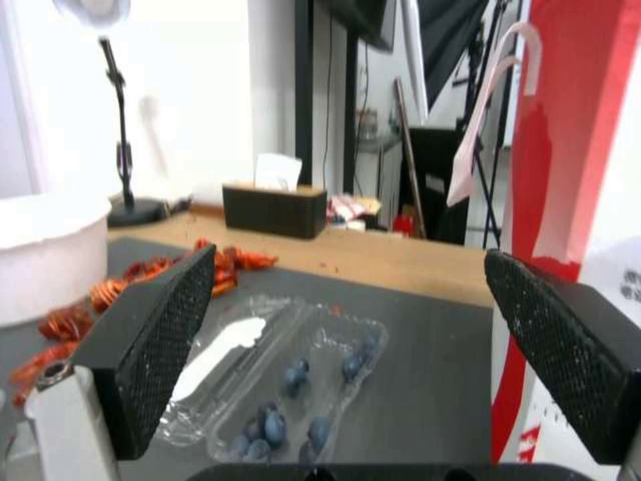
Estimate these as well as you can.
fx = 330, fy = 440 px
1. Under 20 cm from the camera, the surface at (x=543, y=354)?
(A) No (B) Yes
B
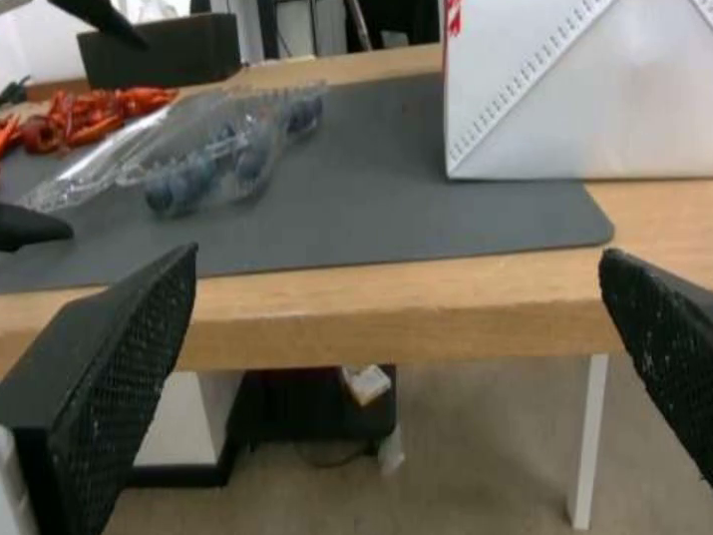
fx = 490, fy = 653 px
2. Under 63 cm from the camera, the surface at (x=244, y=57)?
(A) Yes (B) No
B
